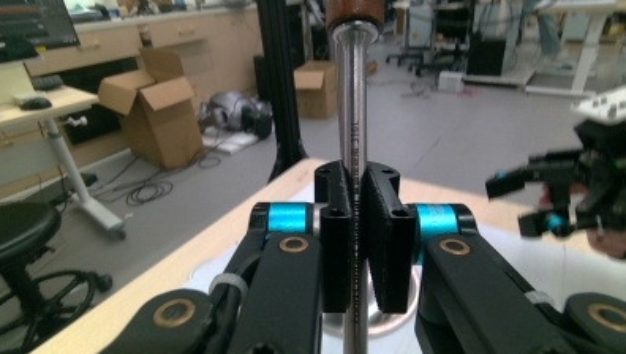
<question>Measured from the camera, is the wooden grip at pixel (353,5) farther than the spot at pixel (24,54)?
(1) Yes
(2) No</question>
<answer>2</answer>
<question>Tell me the distance from the viewpoint to the spot at pixel (478,130).
(1) 3.63 metres
(2) 8.45 metres
(3) 2.38 metres
(4) 5.53 metres</question>
<answer>3</answer>
<question>Give the depth of the spot at pixel (419,22) relative to the camera.
(1) 6.34 metres
(2) 3.76 metres</question>
<answer>2</answer>
<question>Could you figure out which of the spot at pixel (35,304) and the spot at pixel (460,112) is farther away?
(1) the spot at pixel (460,112)
(2) the spot at pixel (35,304)</question>
<answer>1</answer>
<question>Could you work out the distance between the spot at pixel (35,304) and the wooden grip at pixel (353,5)?
(1) 2.44 metres
(2) 1.37 metres
(3) 4.33 metres</question>
<answer>2</answer>
<question>What depth would a depth sensor at the camera report for the spot at pixel (482,252)?
(1) 0.11 metres
(2) 0.07 metres
(3) 0.25 metres
(4) 0.16 metres</question>
<answer>2</answer>
